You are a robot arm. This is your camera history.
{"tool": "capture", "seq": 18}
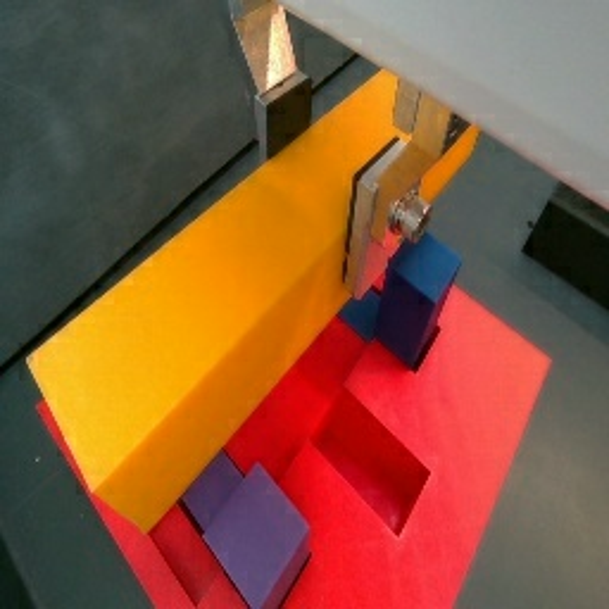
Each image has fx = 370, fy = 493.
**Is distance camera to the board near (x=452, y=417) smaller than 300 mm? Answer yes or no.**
Yes.

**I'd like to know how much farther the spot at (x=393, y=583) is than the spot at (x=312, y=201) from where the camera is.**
57 mm.

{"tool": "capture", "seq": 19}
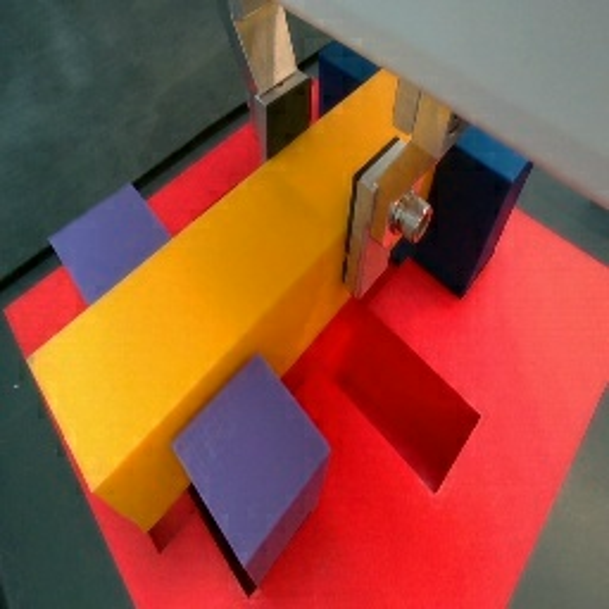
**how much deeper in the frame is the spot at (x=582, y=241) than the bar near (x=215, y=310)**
161 mm.

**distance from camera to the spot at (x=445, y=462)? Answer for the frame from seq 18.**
209 mm.

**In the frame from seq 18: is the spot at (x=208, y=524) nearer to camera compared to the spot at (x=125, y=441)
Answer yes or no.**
No.

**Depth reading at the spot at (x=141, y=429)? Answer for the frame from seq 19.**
89 mm.

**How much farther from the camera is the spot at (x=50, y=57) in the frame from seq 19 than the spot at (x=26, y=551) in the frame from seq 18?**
41 mm.

